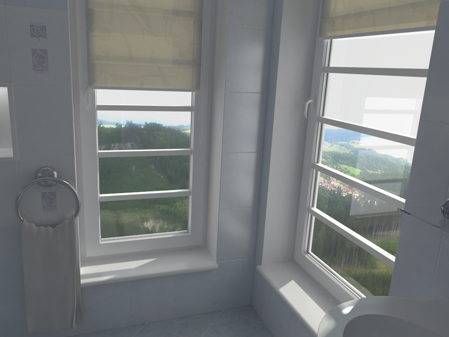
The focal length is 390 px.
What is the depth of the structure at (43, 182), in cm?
187.7
